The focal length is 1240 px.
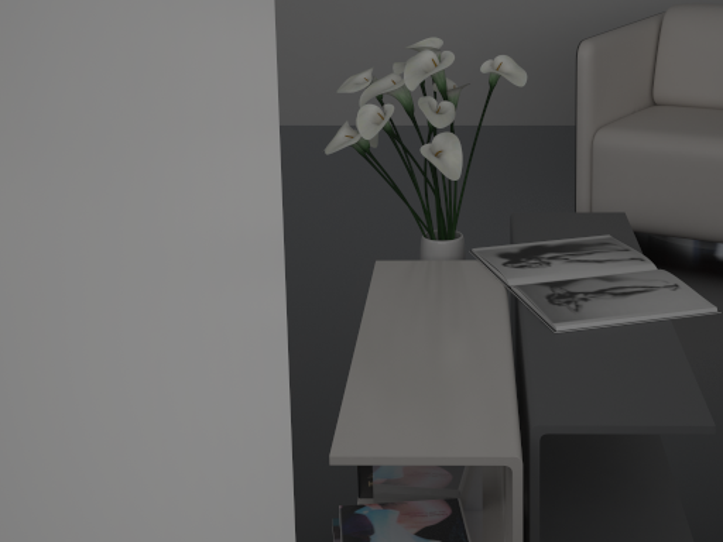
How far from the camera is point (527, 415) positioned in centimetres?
217

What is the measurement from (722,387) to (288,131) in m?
3.23

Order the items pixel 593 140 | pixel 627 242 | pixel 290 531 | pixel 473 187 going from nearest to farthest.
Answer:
pixel 290 531
pixel 627 242
pixel 593 140
pixel 473 187

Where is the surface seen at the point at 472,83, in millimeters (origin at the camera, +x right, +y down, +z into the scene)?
(520, -874, 5759)

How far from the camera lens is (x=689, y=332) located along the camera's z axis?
3.26 metres

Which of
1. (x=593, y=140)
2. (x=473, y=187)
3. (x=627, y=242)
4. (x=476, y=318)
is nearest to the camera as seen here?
(x=476, y=318)

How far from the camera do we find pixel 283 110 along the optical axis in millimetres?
5916

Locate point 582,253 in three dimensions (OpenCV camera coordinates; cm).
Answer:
(51, -4, 285)

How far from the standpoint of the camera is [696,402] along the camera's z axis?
2.11m

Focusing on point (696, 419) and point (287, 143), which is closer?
point (696, 419)

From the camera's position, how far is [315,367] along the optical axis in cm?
313

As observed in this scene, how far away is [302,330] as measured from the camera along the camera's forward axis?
3.36m

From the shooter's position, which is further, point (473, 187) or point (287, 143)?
point (287, 143)

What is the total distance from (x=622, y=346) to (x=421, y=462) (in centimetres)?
57

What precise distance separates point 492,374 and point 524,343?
168 mm

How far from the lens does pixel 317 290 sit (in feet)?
12.0

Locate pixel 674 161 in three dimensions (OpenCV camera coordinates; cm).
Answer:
(96, -33, 375)

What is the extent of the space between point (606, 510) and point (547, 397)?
36 centimetres

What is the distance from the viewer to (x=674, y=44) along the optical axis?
4.26 metres

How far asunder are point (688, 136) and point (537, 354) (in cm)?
167

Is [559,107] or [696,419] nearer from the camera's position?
[696,419]

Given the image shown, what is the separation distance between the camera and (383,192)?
15.4ft

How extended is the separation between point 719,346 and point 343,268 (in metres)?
1.20
